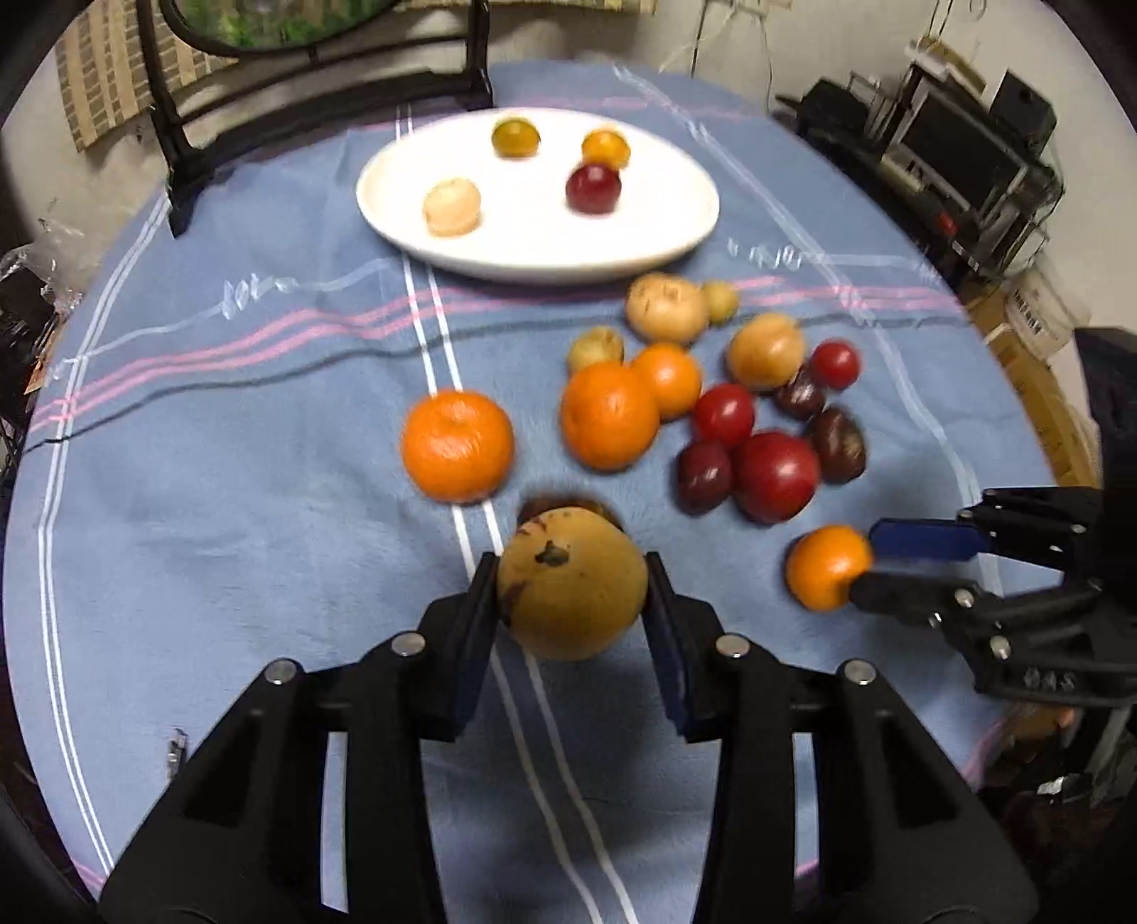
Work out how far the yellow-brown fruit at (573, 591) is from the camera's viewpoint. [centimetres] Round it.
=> 10 cm
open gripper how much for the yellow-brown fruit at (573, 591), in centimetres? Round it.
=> 4 cm
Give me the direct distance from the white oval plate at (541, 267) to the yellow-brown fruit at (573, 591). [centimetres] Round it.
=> 16 cm
